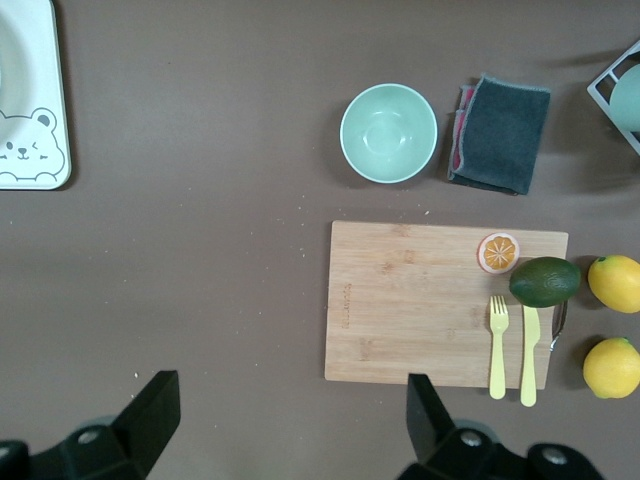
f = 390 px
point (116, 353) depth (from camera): 59 cm.
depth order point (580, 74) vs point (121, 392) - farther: Point (121, 392).
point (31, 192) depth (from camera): 55 cm.
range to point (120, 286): 57 cm.
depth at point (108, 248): 56 cm.
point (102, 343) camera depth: 59 cm.
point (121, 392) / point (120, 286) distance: 17 cm.
